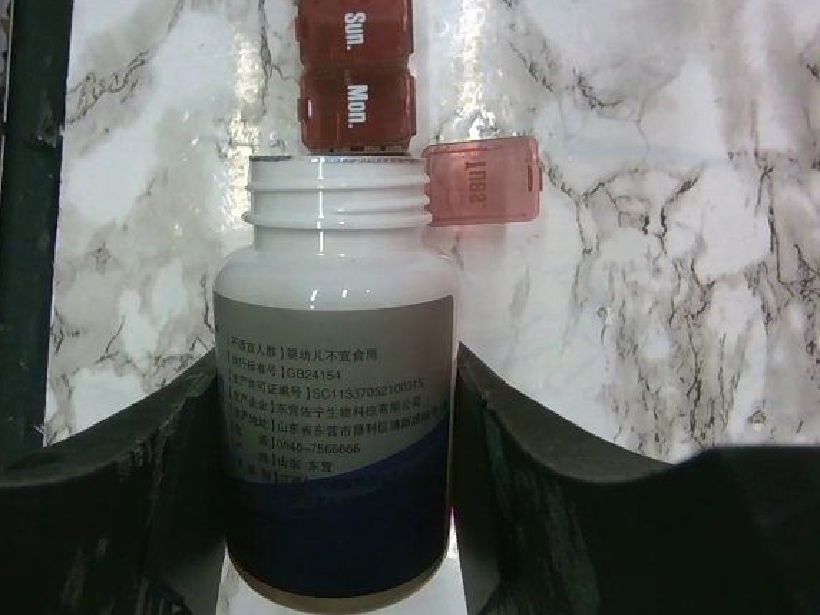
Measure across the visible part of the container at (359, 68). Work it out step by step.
Actual size ≈ 3.7 cm
Edges: (301, 70), (407, 67)
Apparent size = √((407 - 301)² + (70 - 67)²) = 106 px
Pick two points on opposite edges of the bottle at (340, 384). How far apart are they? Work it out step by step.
Actual size ≈ 4.8 cm
Edges: (218, 384), (455, 384)
Apparent size = 455 - 218 = 237 px
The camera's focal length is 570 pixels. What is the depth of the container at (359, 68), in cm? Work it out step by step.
Distance = focal length × actual size / apparent size = 570 × 3.7 / 106 = 19.9 cm
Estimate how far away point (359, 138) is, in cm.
19.3
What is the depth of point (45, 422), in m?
0.222
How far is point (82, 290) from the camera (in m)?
0.221
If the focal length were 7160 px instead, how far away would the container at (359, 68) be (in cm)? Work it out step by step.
Distance = focal length × actual size / apparent size = 7160 × 3.7 / 106 = 249.9 cm
